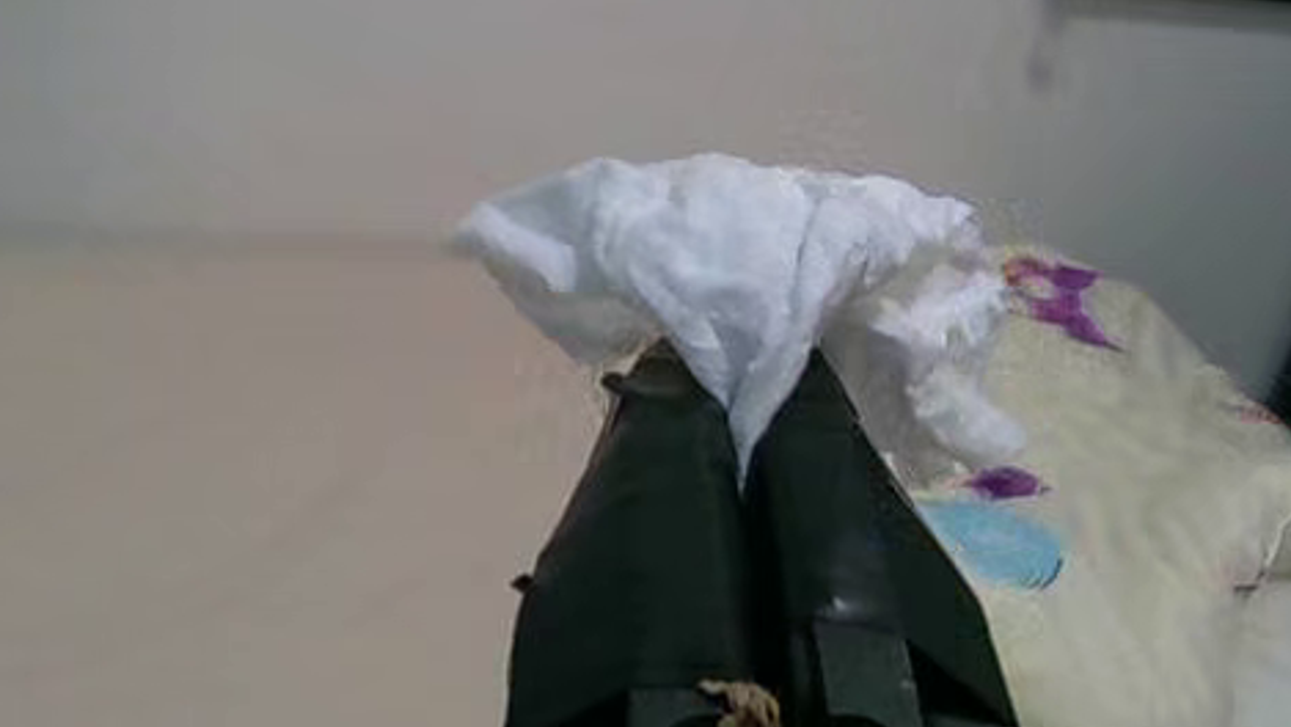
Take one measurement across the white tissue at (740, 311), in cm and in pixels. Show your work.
Physical size ≈ 5.2 cm
Edge pixels: (528, 316), (1002, 306)
Size in the image = √((1002 − 528)² + (316 − 306)²) = 474 px
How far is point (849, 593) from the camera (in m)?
0.07
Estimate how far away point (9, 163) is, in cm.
95.1
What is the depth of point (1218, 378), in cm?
101.6
